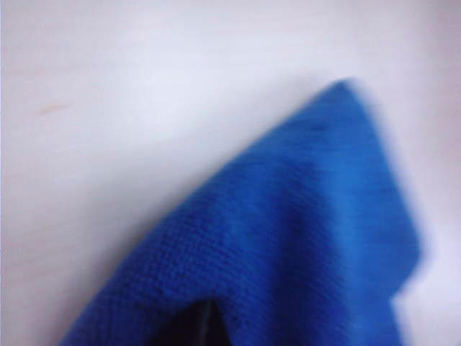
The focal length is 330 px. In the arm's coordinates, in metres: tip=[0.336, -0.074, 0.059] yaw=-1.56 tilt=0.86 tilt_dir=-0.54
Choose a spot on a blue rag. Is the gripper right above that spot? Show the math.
Blue rag: at (297, 238)
Going straight down, the gripper lands at: (176, 293)
Gap right in the image ≈ 0.053 m
Gap up in the image ≈ 0.020 m
Image right, in the arm's axes = (cos(yaw), sin(yaw)) = (cos(-1.56), sin(-1.56)) = (0.011, -1.000)
Image up, in the arm's axes = (-sin(yaw), cos(yaw)) = (1.000, 0.011)
Move = gap right × image right + gap up × image up = 0.053 × (0.011, -1.000) + 0.020 × (1.000, 0.011) = (0.021, -0.053) m
Goal = tip + move = (0.336, -0.074) + (0.021, -0.053) = (0.357, -0.127) m
Length of the move = √(0.021² + (-0.053)²) = 0.057 m
Lined up (within 0.02 m)? 0.057 ≥ 0.02, so no
